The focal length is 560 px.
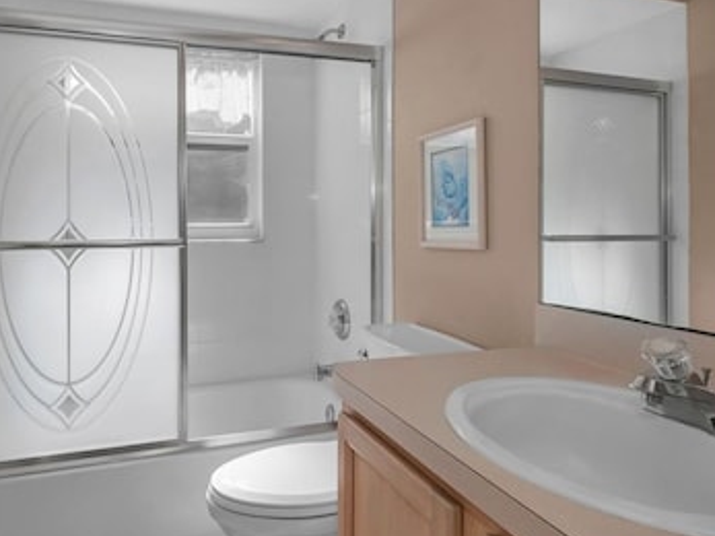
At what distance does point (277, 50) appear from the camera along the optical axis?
7.04ft

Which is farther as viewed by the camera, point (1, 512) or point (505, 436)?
point (1, 512)

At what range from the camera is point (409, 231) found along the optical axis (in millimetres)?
2092

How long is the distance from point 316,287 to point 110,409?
3.89 ft

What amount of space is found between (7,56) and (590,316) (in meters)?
1.90

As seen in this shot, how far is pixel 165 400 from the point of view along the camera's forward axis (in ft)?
6.62

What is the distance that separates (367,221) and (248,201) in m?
0.83

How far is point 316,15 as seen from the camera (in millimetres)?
2634

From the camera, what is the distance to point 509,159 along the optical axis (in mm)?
1512

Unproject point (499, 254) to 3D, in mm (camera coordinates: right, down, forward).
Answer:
(372, -43, 1577)

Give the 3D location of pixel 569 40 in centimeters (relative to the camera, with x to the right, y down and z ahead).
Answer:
(47, -52, 130)

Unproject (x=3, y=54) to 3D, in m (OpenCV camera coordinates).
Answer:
(-1.19, -0.72, 1.70)

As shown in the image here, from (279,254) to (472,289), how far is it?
1.43 meters

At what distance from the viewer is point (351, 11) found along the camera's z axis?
8.05ft

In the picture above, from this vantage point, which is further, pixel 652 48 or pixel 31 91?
pixel 31 91

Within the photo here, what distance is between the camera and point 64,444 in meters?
1.87

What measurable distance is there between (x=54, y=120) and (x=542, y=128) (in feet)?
5.06

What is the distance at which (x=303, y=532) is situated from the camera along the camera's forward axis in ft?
4.91

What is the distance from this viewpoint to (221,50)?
204 cm

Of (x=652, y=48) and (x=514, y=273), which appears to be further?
(x=514, y=273)

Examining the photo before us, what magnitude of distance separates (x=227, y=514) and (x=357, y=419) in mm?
701

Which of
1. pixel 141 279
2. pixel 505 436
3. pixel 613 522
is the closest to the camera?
pixel 613 522

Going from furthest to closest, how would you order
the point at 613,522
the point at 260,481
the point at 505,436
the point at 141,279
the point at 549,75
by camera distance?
1. the point at 141,279
2. the point at 260,481
3. the point at 549,75
4. the point at 505,436
5. the point at 613,522
